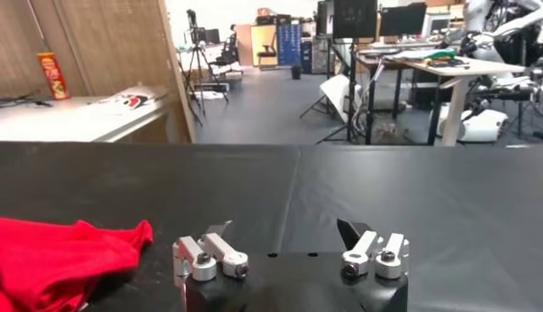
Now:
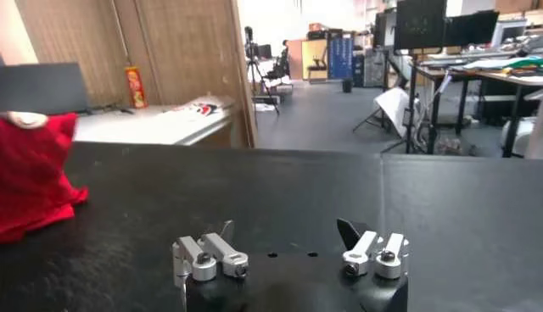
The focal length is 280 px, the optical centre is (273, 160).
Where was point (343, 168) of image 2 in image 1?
[260, 161]
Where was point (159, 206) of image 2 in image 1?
[59, 213]
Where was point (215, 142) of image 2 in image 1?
[149, 134]
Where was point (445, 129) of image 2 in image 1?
[382, 114]
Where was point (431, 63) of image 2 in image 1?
[368, 51]
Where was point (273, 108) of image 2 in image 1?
[222, 95]
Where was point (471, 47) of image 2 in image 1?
[404, 37]
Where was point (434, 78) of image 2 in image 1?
[369, 66]
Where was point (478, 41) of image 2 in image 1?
[410, 32]
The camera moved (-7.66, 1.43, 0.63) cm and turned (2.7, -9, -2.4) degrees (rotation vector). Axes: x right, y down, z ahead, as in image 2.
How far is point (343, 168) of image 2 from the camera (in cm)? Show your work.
In image 1: (260, 161)
Lens distortion: small
Corrected for the turn = (260, 161) rotated by (-2.7, 9, 2.4) degrees = (304, 175)
Parallax in x = 304 - 343 = -39 px
Pixels from centre = 304 - 273 = 31 px
Depth = (focal length * move right - pixels from centre * move ahead) / parallax = (280 * (-7.66) - 31 * 0.63) / (-39) = (-2144.8 - 19.53) / (-39) = -2164.33 / (-39) = 55.5 cm
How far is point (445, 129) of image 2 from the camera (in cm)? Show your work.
In image 1: (382, 114)
Lens distortion: small
Corrected for the turn = (382, 114) rotated by (-2.7, 9, 2.4) degrees = (437, 130)
Parallax in x = 437 - 445 = -8 px, too small to triangulate
Estimated depth ~ 306.8 cm
